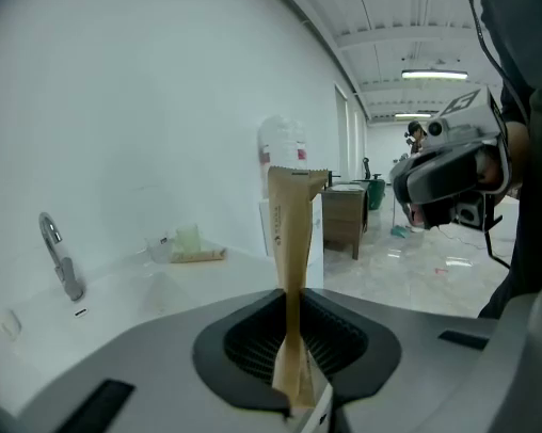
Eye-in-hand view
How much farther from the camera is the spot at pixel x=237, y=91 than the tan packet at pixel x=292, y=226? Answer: About 0.661 meters.
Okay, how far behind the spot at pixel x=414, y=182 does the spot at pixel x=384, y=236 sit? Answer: About 1.799 meters.
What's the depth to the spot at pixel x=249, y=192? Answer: About 0.946 meters.
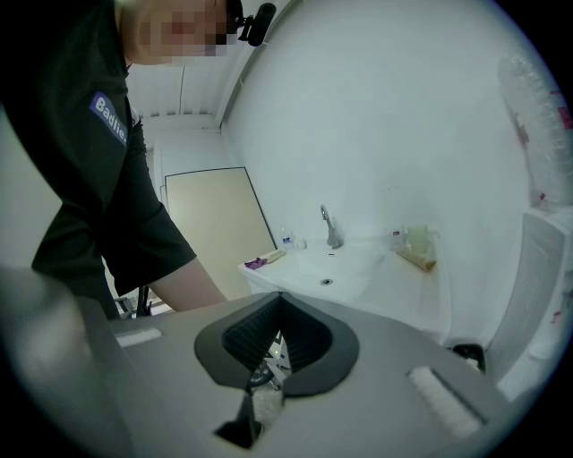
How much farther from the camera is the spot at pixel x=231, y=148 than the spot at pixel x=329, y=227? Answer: About 0.981 meters.
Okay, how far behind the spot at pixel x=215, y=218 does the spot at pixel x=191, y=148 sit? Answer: About 0.251 meters.
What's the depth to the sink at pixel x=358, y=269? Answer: About 0.601 meters.
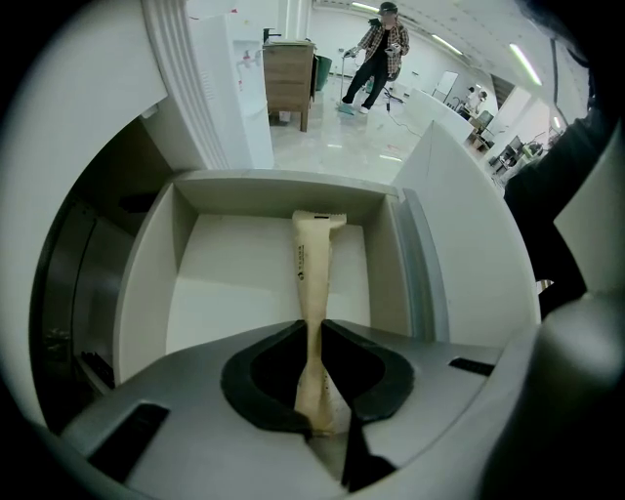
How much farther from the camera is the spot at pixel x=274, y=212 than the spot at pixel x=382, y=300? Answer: About 0.028 meters.
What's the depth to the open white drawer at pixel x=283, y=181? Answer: About 0.118 meters.
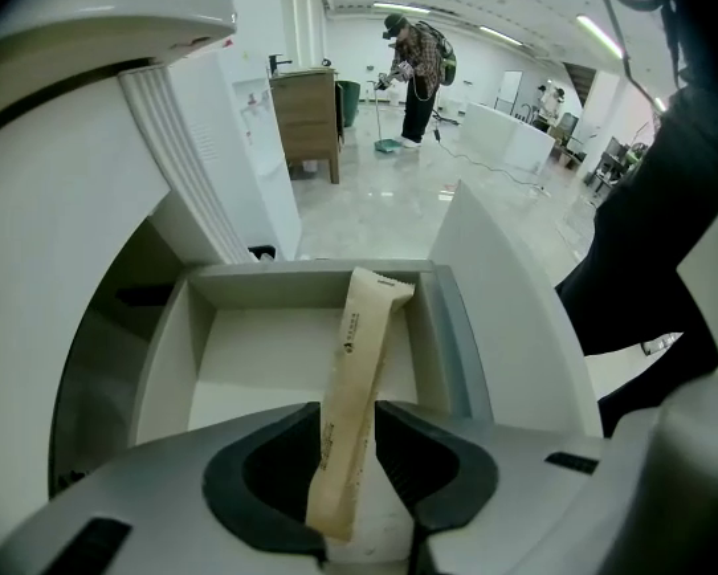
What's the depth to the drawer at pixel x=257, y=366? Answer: About 0.161 meters.
